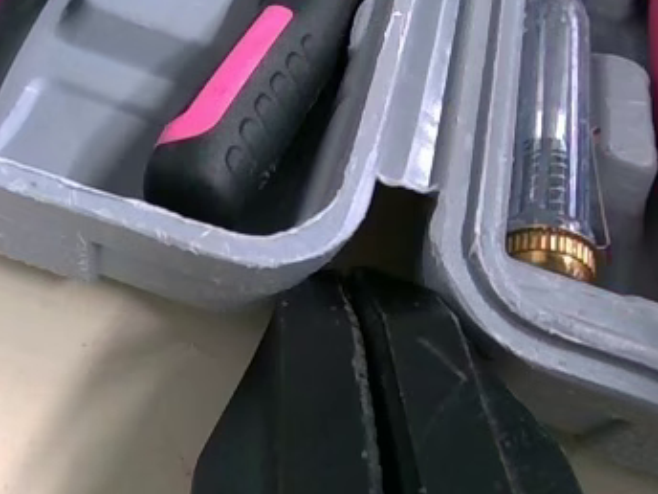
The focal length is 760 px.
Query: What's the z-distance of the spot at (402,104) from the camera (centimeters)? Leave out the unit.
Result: 9.1
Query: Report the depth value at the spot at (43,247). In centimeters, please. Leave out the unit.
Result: 8.2
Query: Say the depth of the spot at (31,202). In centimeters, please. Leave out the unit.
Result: 7.3
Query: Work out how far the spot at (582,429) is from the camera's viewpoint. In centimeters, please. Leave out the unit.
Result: 9.0
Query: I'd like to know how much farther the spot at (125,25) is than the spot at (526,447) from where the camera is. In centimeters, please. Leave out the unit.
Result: 3.5
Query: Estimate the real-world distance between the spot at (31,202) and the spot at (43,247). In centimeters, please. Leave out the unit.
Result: 1.1
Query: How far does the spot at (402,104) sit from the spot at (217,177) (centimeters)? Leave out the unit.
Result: 2.5
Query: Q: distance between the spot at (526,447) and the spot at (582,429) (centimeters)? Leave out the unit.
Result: 2.8
